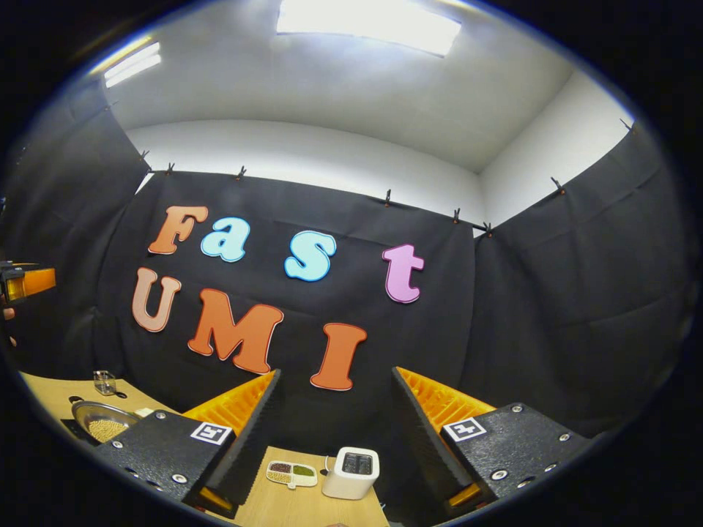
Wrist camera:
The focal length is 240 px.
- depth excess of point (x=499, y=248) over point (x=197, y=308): 13.6 centimeters
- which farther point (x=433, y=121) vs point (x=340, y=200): point (x=433, y=121)
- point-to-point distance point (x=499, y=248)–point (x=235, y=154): 231.0 centimeters
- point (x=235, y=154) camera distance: 185.8 centimeters
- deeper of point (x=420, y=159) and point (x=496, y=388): point (x=420, y=159)
